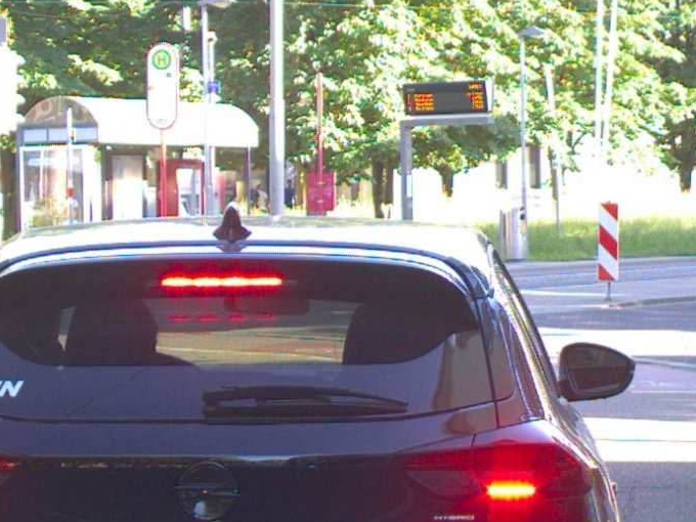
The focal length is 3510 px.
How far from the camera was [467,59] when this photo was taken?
77.9 m

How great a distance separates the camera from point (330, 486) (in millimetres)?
6955

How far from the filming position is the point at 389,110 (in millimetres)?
76416

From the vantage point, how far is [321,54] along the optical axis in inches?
3001

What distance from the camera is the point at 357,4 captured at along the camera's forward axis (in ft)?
250

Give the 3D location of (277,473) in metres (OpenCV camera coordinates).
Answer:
(-0.14, 0.42, 6.94)

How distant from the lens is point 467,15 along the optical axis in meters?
79.2

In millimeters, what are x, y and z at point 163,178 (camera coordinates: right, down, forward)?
(-3313, -1469, 63072)

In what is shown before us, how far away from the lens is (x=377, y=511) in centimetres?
694

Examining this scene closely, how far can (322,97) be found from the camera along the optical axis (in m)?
76.1

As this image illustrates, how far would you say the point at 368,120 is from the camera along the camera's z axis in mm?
76736

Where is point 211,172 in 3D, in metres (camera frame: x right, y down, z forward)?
(-2.46, -1.60, 63.61)
